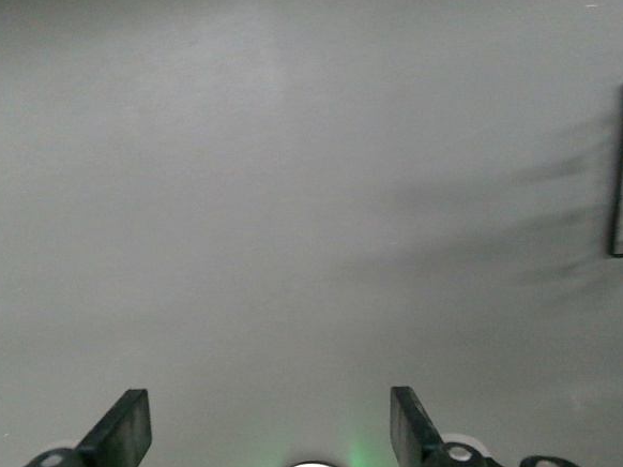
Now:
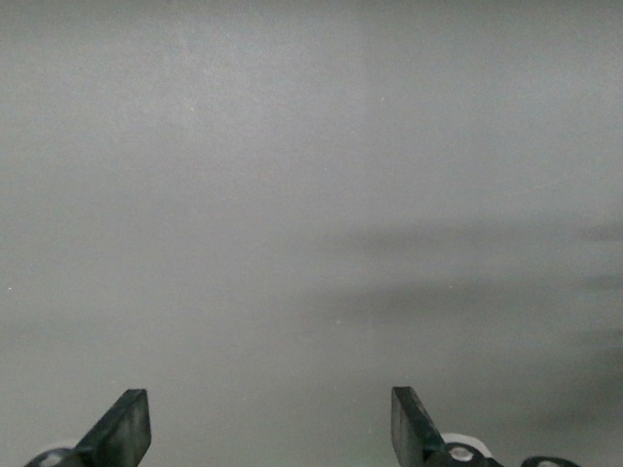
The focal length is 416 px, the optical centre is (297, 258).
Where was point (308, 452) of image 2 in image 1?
[291, 405]
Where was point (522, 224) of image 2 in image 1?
[451, 176]
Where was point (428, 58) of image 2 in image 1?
[332, 33]
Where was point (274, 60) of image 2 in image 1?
[194, 59]
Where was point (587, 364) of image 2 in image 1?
[538, 302]
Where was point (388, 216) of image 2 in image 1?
[322, 186]
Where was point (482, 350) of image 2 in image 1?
[433, 299]
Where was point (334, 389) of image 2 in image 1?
[303, 347]
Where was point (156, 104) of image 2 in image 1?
[103, 115]
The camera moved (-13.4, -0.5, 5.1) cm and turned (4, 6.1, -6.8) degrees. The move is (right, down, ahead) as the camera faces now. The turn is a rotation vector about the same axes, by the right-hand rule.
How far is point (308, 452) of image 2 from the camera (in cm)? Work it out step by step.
Same point in image 1: (291, 405)
Lens distortion: small
Without the rotation = (291, 405) rotated by (-4, -6.1, 6.8) degrees = (226, 436)
Parallax in x = 226 - 308 = -82 px
Pixels from centre = 226 - 297 = -71 px
Depth = (focal length × move right - pixels from centre × move ahead) / parallax = (416 × (-13.4) - (-71) × 5.1) / (-82) = (-5574.4 - (-362.1)) / (-82) = -5212.3 / (-82) = 63.6 cm
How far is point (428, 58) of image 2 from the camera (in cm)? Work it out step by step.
Same point in image 1: (332, 33)
Lens distortion: small
Without the rotation = (332, 33) rotated by (-4, -6.1, 6.8) degrees = (311, 73)
Parallax in x = 311 - 428 = -117 px
Pixels from centre = 311 - 297 = 14 px
Depth = (focal length × move right - pixels from centre × move ahead) / parallax = (416 × (-13.4) - 14 × 5.1) / (-117) = (-5574.4 - 71.4) / (-117) = -5645.8 / (-117) = 48.3 cm
